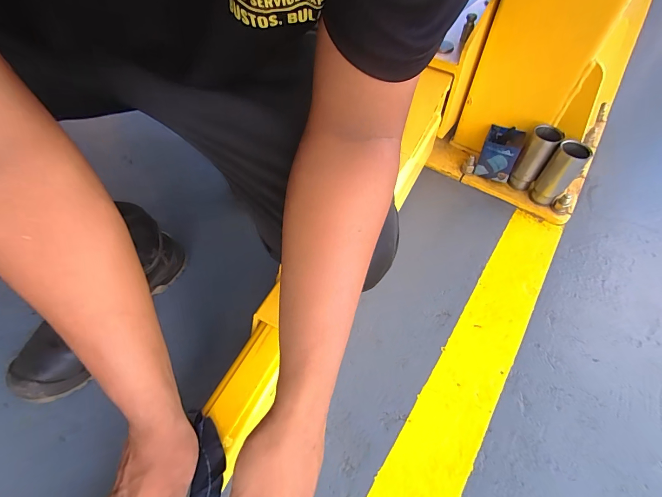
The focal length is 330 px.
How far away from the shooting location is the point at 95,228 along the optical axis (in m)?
0.288

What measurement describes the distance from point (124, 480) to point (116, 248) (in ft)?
0.727

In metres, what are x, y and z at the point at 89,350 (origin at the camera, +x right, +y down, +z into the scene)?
(-0.209, 0.089, 0.293)

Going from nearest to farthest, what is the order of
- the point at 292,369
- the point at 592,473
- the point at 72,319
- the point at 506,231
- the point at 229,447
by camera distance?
the point at 292,369
the point at 72,319
the point at 229,447
the point at 592,473
the point at 506,231

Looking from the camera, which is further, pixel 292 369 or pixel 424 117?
pixel 424 117

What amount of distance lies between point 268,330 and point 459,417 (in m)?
0.304

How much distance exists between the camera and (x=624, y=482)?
0.410m

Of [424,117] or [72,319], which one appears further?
[424,117]

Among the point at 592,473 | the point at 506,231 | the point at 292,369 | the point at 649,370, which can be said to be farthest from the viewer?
the point at 506,231

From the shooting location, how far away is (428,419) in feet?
1.515

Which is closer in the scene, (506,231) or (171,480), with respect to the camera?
(171,480)

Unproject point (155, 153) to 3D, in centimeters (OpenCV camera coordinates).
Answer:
(-36.9, -20.0, 71.7)

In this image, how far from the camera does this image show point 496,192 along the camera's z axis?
71.0cm

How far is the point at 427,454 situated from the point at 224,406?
11.05 inches

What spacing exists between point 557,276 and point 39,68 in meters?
0.760

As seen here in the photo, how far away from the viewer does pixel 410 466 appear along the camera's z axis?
0.431 metres

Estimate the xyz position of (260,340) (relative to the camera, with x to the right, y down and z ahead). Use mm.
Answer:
(-91, 122, 431)

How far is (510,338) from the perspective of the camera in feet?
1.727

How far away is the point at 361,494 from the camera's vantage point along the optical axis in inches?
16.35

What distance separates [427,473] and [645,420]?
0.324m

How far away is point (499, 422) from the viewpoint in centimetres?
45.5

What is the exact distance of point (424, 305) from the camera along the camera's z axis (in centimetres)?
56.6

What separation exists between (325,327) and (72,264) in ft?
0.690
